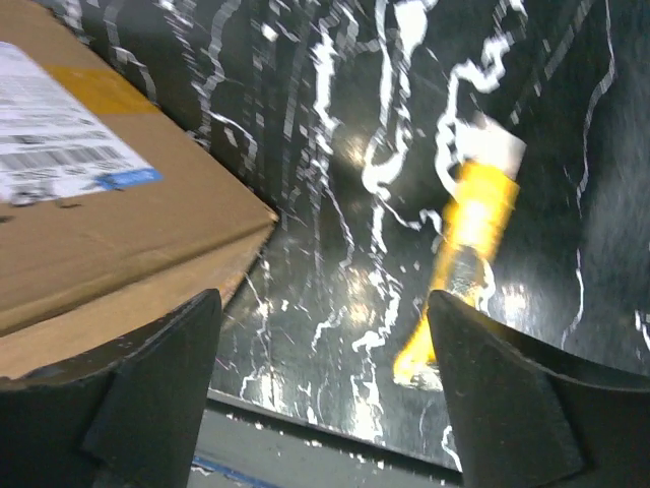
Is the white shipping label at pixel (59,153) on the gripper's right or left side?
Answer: Measured against the claw, the white shipping label at pixel (59,153) lies left.
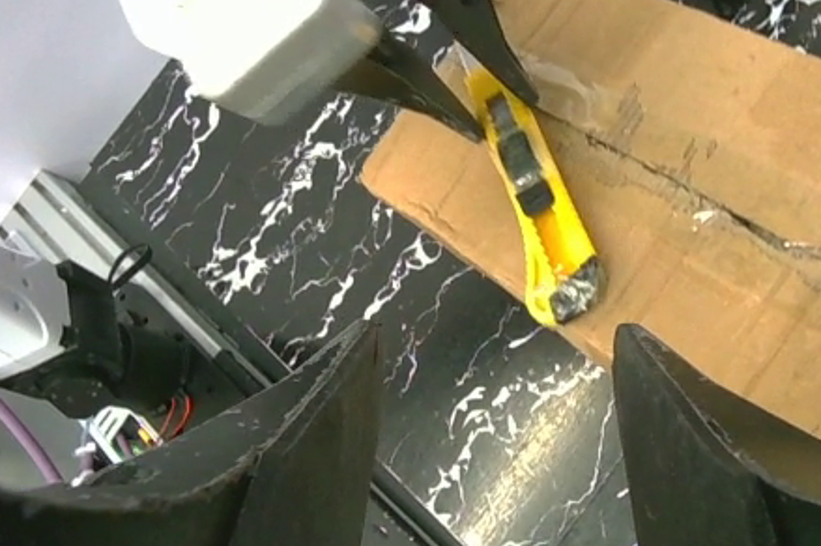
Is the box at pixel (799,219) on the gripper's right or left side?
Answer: Measured against the claw, the box at pixel (799,219) lies right.
